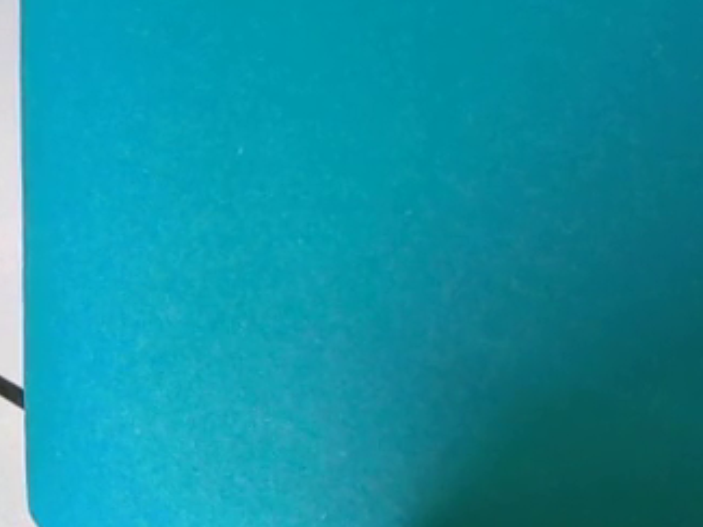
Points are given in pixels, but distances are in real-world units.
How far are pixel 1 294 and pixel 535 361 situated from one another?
0.09 metres

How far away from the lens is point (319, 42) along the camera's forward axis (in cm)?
7.5

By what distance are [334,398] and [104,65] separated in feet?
0.14

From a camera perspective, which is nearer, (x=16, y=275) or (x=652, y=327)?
(x=652, y=327)

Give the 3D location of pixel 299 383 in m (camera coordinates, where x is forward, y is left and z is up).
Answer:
(0.090, 0.005, -0.013)

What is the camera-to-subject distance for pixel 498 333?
7.3 cm

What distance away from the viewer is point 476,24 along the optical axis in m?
0.07

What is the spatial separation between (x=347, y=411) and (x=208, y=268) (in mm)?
22

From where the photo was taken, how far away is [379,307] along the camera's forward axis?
8.0 cm

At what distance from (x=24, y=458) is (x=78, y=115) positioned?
6.6 cm

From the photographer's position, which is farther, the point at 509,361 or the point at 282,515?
the point at 282,515

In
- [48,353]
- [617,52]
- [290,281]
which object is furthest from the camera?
[48,353]

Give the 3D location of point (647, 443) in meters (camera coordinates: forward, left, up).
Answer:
(0.068, -0.024, -0.015)

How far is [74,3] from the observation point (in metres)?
0.09

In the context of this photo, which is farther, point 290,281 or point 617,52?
point 290,281

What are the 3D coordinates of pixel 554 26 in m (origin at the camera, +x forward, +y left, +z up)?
(0.062, -0.015, 0.017)

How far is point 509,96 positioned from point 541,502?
3.6 cm

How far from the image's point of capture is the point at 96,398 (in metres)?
0.12

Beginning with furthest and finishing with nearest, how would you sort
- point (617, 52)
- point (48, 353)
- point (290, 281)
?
1. point (48, 353)
2. point (290, 281)
3. point (617, 52)

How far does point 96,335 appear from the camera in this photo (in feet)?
0.36

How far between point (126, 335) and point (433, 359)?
0.147ft

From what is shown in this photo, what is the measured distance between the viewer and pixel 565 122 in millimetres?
64

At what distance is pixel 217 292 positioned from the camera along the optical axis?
93mm
